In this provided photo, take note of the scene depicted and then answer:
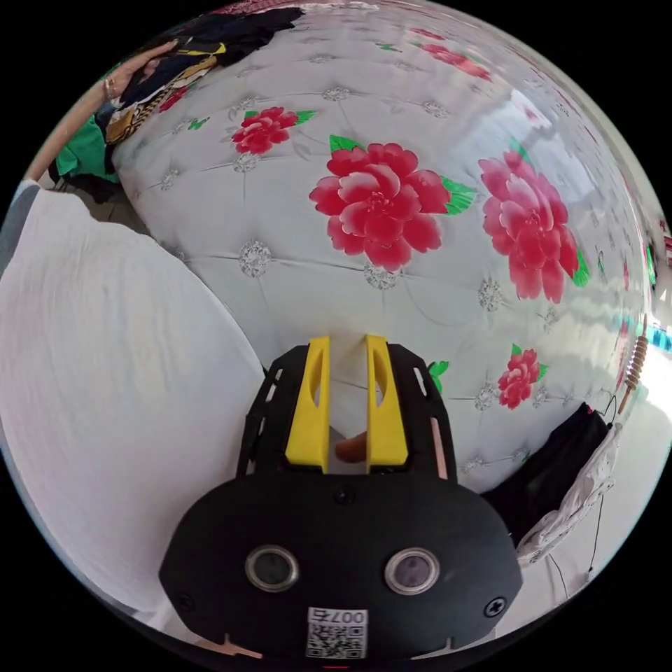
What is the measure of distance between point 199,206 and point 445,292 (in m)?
0.298

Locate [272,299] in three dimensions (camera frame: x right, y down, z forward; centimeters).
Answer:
(-6.5, -4.6, 19.2)

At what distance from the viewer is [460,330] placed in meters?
0.190

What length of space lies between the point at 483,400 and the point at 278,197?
0.340 meters

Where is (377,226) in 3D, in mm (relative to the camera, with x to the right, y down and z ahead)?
(40, -114, 168)

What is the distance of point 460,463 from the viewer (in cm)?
23.8

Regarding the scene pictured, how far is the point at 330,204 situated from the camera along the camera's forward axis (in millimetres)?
165

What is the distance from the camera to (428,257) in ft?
0.567

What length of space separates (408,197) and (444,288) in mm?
100

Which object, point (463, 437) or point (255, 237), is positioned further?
point (463, 437)

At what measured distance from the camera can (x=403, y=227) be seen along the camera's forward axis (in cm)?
16.6

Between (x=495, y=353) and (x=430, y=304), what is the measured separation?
11.1cm

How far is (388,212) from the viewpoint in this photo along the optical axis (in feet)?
0.536

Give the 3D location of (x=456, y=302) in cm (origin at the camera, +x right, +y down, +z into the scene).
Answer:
(12.8, -4.5, 18.3)

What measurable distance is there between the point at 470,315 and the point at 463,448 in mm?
195

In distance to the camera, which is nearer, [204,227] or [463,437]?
[204,227]

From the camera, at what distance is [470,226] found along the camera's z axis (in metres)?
0.159

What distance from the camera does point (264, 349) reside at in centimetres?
20.7

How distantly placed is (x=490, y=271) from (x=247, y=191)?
0.921 ft

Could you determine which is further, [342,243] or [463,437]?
[463,437]

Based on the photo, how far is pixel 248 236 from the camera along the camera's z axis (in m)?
0.175
